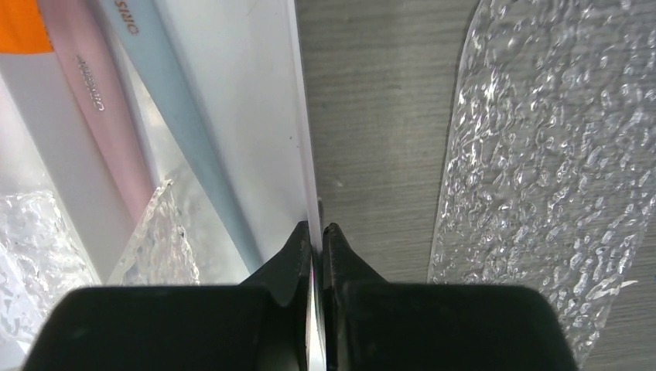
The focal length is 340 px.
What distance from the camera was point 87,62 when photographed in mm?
128

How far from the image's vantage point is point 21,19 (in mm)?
118

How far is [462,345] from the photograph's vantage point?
0.030 meters

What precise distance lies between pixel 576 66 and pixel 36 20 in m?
0.213

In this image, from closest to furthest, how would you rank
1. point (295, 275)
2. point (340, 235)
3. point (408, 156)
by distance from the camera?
point (295, 275), point (340, 235), point (408, 156)

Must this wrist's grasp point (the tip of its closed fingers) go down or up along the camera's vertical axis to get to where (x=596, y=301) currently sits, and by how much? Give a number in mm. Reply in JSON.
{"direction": "down", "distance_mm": 50}

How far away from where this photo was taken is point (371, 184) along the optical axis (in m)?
0.157

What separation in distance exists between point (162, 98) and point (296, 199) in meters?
0.070

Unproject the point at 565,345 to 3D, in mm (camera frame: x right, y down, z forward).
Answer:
(23, 15, 31)

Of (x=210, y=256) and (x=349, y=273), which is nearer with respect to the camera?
(x=349, y=273)

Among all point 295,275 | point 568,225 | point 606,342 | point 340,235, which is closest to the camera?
point 295,275

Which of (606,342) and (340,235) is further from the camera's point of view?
(606,342)

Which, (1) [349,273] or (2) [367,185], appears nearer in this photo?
(1) [349,273]

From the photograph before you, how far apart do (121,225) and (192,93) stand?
0.073 meters

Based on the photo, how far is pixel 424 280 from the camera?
184 millimetres

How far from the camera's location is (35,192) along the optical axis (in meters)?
0.146

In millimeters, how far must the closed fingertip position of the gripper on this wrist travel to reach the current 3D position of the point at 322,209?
14

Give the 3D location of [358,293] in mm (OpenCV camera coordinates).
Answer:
(4, 11, 35)

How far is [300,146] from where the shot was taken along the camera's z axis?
14.7 centimetres

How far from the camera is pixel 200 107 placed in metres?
0.138

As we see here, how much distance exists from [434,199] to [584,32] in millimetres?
92

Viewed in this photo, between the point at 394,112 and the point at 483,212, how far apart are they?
72mm

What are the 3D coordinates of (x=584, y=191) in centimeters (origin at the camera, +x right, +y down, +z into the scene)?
(13.3, 0.1, 16.9)

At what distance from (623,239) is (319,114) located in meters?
0.185

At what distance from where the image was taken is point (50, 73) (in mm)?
129

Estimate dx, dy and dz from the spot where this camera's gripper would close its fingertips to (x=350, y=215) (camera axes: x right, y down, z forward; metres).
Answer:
(0.016, -0.006, 0.013)

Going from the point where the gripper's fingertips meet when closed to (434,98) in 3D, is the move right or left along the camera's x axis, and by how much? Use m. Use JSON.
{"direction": "right", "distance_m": 0.050}
